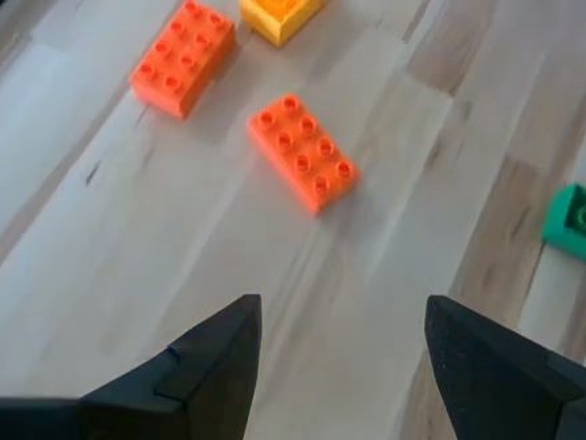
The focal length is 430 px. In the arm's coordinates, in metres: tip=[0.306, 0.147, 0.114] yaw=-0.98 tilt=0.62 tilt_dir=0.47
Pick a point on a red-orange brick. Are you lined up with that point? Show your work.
Red-orange brick: at (183, 60)
Spot straight below the gripper: (311, 340)
Gap right in the image ~ -0.073 m
Gap up in the image ~ 0.154 m
Image right, in the arm's axes = (cos(yaw), sin(yaw)) = (cos(-0.98), sin(-0.98)) = (0.557, -0.830)
Image up, in the arm's axes = (-sin(yaw), cos(yaw)) = (0.830, 0.557)
Move = gap right * image right + gap up * image up = -0.073 * (0.557, -0.830) + 0.154 * (0.830, 0.557) = (0.087, 0.146) m
Goal = tip + move = (0.306, 0.147) + (0.087, 0.146) = (0.393, 0.293) m
Distance to move = sqrt(0.087**2 + 0.146**2) = 0.170 m
Lined up (within 0.02 m)? 0.170 >= 0.02, so no
